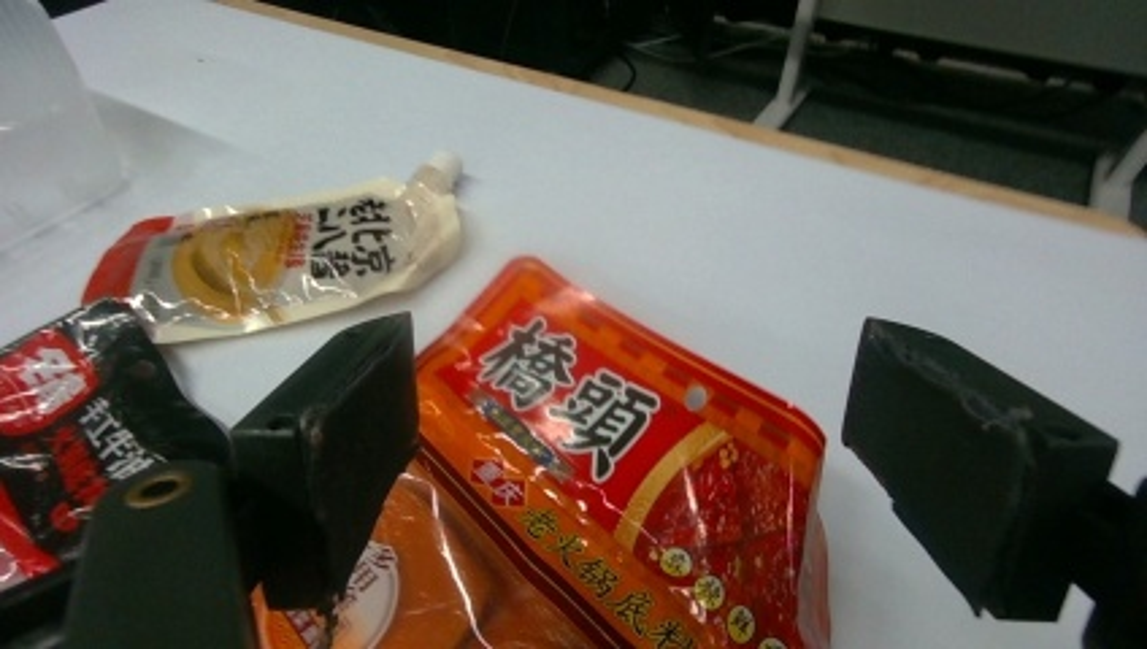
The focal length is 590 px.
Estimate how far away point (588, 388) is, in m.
0.199
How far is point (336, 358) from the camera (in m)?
0.081
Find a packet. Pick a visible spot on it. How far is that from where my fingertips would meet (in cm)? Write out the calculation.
Where the fingertips would meet: at (618, 358), depth ≈ 11.2 cm
Packet: at (225, 271), depth ≈ 25.2 cm
Ahead = object depth − fingertip depth = 25.2 − 11.2 = 14.0 cm
Right of the fingertips ≈ -15.8 cm
Down from the fingertips ≈ -2.9 cm
Distance = √(ahead² + right² + down²) = √(14.0² + (-15.8)² + (-2.9)²) = 21.3 cm
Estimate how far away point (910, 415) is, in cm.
8.2
